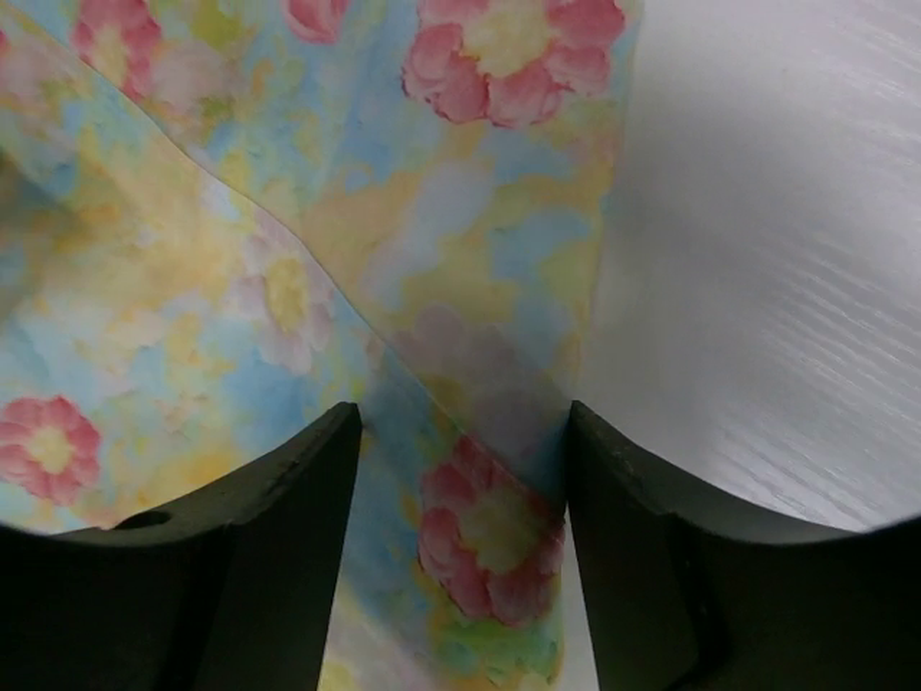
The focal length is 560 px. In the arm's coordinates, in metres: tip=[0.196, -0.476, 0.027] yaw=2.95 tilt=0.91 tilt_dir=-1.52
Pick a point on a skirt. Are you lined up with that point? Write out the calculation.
Skirt: pixel (216, 288)
Spot straight below the gripper: (459, 411)
Gap right in the image ≈ -0.087 m
Gap up in the image ≈ 0.037 m
Image right, in the arm's axes = (cos(yaw), sin(yaw)) = (cos(2.95), sin(2.95)) = (-0.982, 0.190)
Image up, in the arm's axes = (-sin(yaw), cos(yaw)) = (-0.190, -0.982)
Move = gap right × image right + gap up × image up = -0.087 × (-0.982, 0.190) + 0.037 × (-0.190, -0.982) = (0.078, -0.053) m
New position = tip + move = (0.196, -0.476) + (0.078, -0.053) = (0.274, -0.529) m
Length of the move = √(0.078² + (-0.053)²) = 0.094 m
Lined up (within 0.02 m)? 0.094 ≥ 0.02, so no
